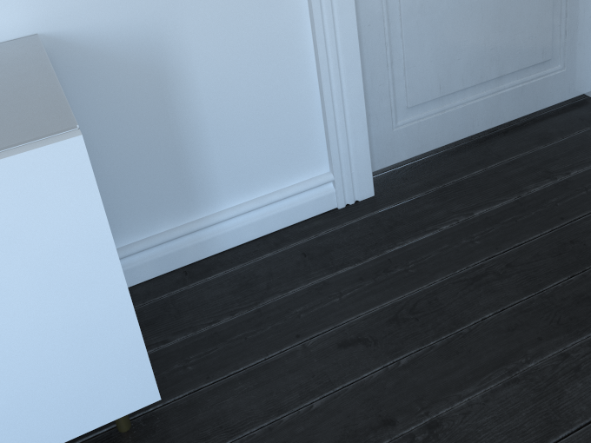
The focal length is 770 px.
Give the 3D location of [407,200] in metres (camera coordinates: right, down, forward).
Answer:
(0.33, -0.06, 2.26)

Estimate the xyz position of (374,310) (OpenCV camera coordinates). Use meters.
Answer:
(0.19, 0.21, 1.92)

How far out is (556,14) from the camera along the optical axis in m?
2.36

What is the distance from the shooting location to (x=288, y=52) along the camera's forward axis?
197cm

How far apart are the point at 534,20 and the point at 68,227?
1.64 metres

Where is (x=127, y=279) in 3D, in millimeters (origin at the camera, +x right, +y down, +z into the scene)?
(-439, 146, 2100)

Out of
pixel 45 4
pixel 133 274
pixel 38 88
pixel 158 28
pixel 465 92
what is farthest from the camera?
pixel 38 88

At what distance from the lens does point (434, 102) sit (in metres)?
2.33

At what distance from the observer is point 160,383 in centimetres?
183

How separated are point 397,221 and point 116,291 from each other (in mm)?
964

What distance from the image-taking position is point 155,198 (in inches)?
80.1

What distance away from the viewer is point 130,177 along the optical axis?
1.98m

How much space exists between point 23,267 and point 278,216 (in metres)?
0.95

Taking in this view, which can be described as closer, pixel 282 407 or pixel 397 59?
pixel 282 407

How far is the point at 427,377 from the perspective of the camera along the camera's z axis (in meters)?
1.72

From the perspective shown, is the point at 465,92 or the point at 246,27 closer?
the point at 246,27

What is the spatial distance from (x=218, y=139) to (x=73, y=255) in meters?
0.72

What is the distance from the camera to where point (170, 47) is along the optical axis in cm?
184

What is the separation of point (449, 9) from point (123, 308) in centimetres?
130

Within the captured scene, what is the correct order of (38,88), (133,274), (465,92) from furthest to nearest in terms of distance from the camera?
(38,88)
(465,92)
(133,274)

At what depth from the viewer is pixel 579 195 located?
216cm

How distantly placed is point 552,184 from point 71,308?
142 centimetres

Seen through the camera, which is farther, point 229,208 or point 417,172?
point 417,172
